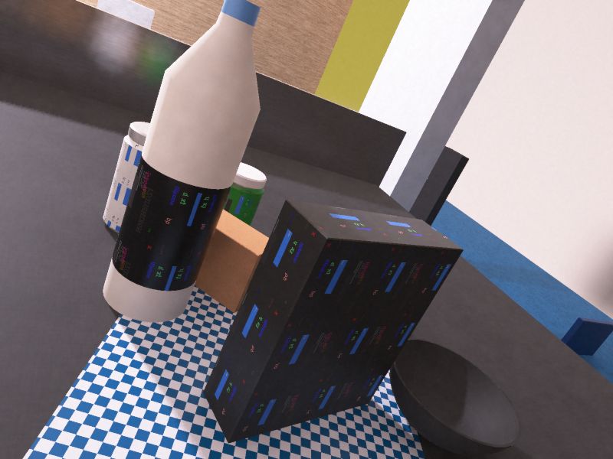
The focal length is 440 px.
depth of the bottle at 186,169
Answer: Roughly 38.1 cm from the viewpoint.
depth of the box at 324,315
Answer: Roughly 33.3 cm from the viewpoint.
depth of pixel 490,430
Answer: Roughly 47.8 cm from the viewpoint.
depth of pixel 368,393
Answer: Roughly 45.4 cm from the viewpoint.
depth of pixel 230,274
Answer: Roughly 50.7 cm from the viewpoint.
depth of pixel 109,77
Answer: Roughly 101.8 cm from the viewpoint.
